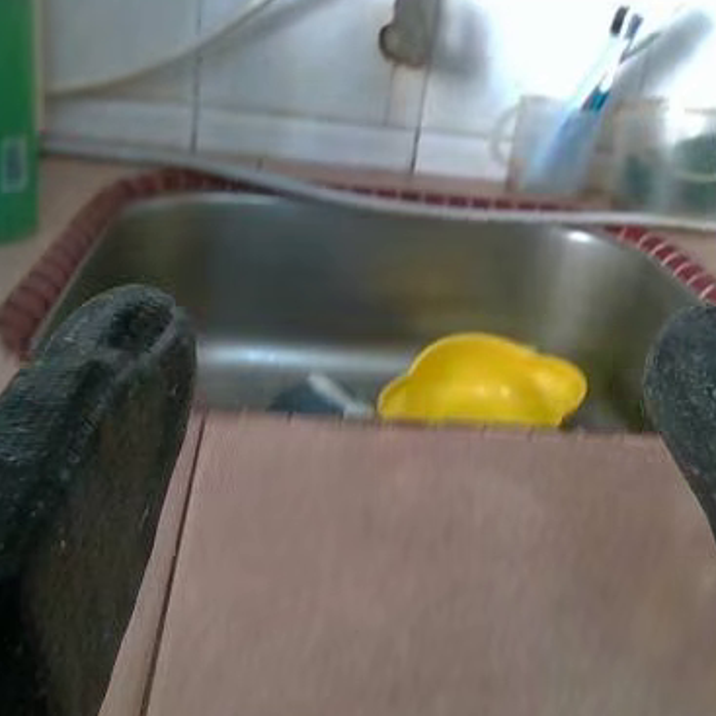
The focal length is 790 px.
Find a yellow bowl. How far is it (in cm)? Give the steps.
Location: (473, 377)
Opposite edges: (404, 374), (585, 384)
Size in pixels = sqrt((585 - 404)^2 + (384 - 374)^2) = 181 px
Actual size ≈ 12.9 cm
Distance from the camera = focal length * actual size / size in pixels = 790 * 12.9 / 181 = 56.3 cm
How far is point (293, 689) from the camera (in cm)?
19.5
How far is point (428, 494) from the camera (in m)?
0.27
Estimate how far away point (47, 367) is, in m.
0.07
